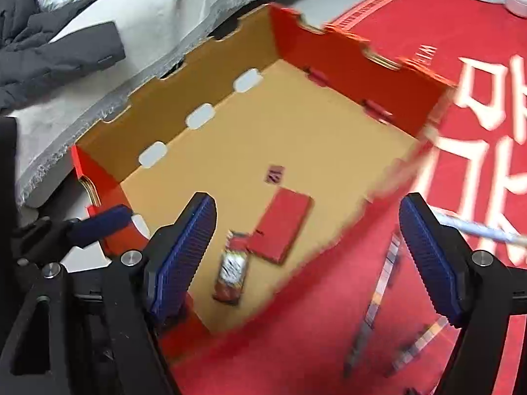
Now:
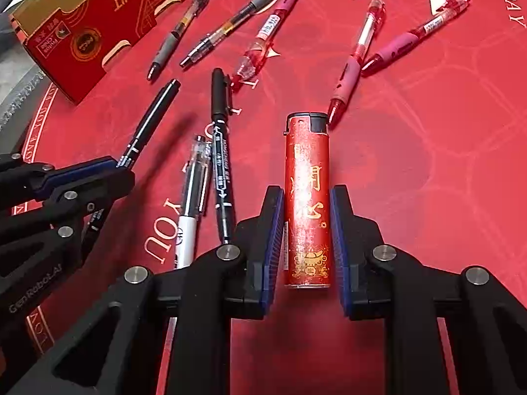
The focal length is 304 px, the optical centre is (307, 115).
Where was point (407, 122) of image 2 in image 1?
out of view
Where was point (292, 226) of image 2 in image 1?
out of view
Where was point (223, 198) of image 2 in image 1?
out of view
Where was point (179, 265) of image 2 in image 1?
out of view
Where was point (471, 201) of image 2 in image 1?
out of view
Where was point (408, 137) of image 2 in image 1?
out of view
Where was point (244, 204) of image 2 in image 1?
out of view
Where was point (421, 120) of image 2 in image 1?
out of view
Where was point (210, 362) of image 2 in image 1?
on the gripper
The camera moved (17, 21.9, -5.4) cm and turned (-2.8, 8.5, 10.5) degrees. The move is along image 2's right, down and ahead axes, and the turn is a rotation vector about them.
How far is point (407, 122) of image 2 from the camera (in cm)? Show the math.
In image 1: out of view, so can't triangulate
Depth ~ 17.9 cm
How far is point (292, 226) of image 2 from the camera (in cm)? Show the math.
In image 1: out of view, so can't triangulate
Depth ~ 11.2 cm
